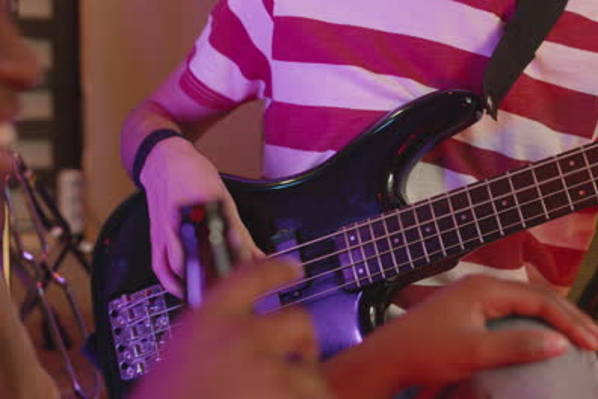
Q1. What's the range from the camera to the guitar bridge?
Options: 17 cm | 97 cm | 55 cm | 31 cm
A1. 97 cm

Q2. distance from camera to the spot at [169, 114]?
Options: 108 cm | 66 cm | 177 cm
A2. 108 cm

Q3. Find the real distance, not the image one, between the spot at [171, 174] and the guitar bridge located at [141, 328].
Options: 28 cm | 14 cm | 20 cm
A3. 14 cm

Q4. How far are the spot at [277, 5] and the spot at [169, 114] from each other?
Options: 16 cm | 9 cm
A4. 16 cm

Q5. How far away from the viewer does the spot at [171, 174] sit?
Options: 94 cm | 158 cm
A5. 94 cm

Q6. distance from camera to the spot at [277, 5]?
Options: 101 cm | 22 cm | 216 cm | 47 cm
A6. 101 cm

